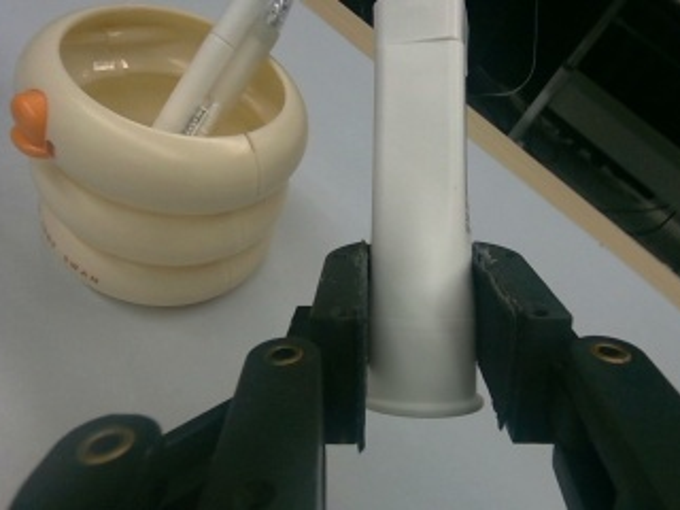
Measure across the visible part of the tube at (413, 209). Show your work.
Real size ≈ 1.8 cm
Edges: (372, 209), (466, 209)
Size in pixels = 466 - 372 = 94 px
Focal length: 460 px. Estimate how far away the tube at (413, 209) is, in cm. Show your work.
Depth = focal length · real size / size in pixels = 460 · 1.8 / 94 = 8.8 cm
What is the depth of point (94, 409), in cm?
18.0
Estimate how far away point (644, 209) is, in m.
1.660
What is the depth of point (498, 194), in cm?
38.7
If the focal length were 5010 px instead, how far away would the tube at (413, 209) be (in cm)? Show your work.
Depth = focal length · real size / size in pixels = 5010 · 1.8 / 94 = 95.9 cm
